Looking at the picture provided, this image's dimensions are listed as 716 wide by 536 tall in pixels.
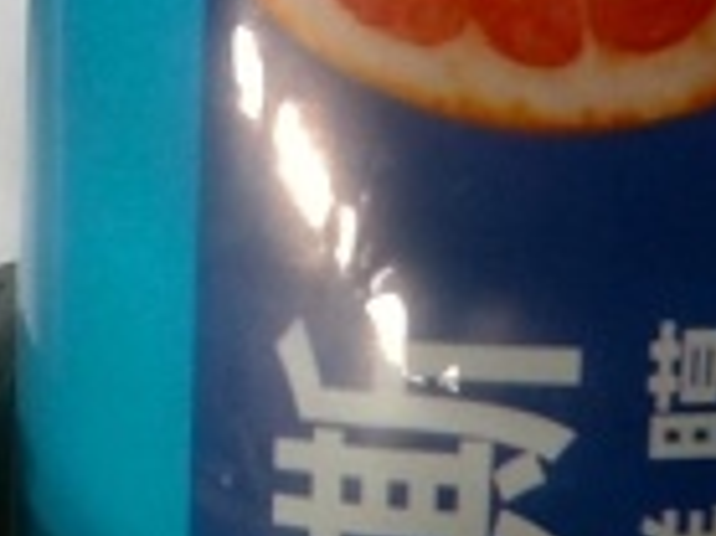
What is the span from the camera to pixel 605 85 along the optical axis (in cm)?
5.7

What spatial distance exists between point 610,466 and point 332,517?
15 millimetres

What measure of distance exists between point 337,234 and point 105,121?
0.59 inches

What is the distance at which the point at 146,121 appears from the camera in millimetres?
61

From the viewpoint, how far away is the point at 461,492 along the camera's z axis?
2.32 inches

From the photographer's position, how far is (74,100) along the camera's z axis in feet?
0.208

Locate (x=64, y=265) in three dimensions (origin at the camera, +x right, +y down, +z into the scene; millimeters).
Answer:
(-17, 0, 65)

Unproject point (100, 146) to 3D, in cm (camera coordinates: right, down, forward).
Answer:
(-1.5, -0.7, 6.3)

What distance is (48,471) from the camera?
0.223 feet

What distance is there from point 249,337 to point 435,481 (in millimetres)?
12

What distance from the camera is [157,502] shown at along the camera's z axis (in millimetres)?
63

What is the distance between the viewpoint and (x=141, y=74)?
0.061 meters

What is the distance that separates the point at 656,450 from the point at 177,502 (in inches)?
1.03

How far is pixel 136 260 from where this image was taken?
6.2 centimetres

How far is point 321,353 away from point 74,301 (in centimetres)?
1.6

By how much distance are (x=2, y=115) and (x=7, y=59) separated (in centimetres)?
1.1

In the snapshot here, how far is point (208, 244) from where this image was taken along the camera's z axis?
0.197 feet

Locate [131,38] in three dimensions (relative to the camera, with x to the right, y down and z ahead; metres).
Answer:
(-0.012, -0.012, 0.061)
